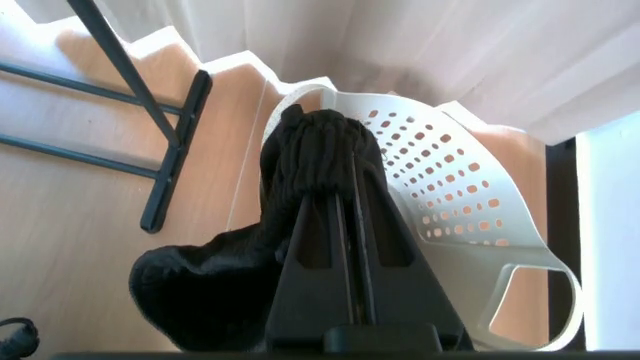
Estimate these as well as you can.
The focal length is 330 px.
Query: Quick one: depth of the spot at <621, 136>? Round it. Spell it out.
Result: seventy-four centimetres
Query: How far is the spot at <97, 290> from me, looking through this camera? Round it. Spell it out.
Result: sixty-seven centimetres
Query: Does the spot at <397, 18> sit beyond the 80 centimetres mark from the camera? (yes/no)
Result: no
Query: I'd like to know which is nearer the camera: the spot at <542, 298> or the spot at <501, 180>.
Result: the spot at <501, 180>
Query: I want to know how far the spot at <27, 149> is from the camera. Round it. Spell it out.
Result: seventy-one centimetres
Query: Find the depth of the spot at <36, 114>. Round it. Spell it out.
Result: seventy-four centimetres
